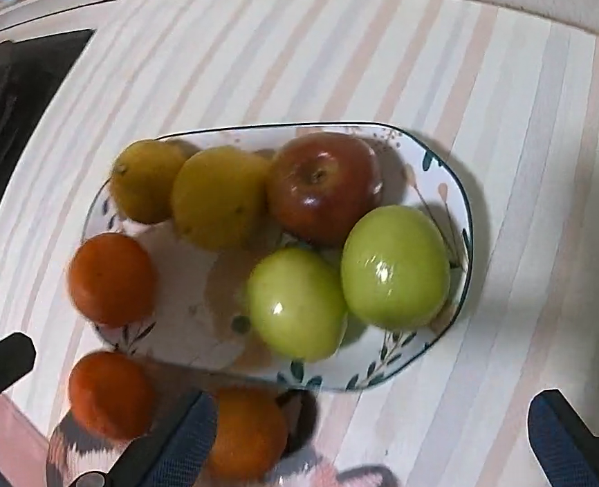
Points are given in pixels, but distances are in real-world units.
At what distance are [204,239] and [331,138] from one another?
0.296 ft

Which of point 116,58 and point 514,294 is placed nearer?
point 514,294

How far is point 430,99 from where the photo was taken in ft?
0.916

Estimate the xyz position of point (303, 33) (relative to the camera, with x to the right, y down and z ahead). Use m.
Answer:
(-0.002, -0.180, 0.336)

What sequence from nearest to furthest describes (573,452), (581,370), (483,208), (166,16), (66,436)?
(573,452) < (581,370) < (483,208) < (66,436) < (166,16)

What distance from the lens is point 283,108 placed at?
0.315m

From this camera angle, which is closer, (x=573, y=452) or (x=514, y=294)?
(x=573, y=452)

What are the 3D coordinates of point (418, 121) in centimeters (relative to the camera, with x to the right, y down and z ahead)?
(7.9, -8.5, 27.7)

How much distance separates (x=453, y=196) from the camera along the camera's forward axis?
0.226m

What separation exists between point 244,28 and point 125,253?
9.25 inches

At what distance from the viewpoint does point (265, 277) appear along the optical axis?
8.40 inches

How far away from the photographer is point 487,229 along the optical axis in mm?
240

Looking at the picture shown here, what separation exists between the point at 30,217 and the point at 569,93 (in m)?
0.503

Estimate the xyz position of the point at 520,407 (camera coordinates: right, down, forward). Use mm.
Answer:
(122, 92, 204)

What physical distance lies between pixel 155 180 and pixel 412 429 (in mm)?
220

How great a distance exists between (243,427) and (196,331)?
0.269ft

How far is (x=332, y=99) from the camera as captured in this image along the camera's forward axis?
0.304 meters

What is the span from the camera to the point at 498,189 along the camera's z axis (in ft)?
0.804

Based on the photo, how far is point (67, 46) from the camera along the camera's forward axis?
0.477m

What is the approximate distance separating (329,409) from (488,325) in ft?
0.347

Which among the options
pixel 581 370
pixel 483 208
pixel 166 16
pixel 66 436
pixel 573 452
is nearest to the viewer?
pixel 573 452

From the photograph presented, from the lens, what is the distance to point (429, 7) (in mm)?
306

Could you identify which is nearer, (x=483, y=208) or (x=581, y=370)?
(x=581, y=370)
